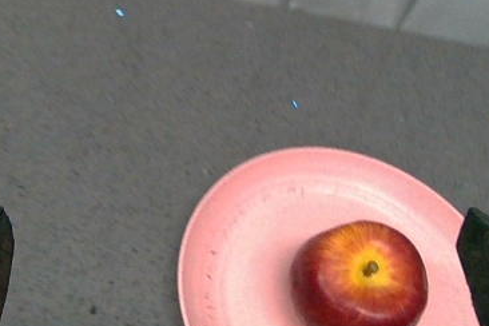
1. What left/right and up/down correction puts the apple seen at 360,274 dead ahead of the jaws, in millimetres? Use signs: + is right and up.
(94, -157)
2. The apple seen at 360,274 is how far from the camera, in millimetres?
305
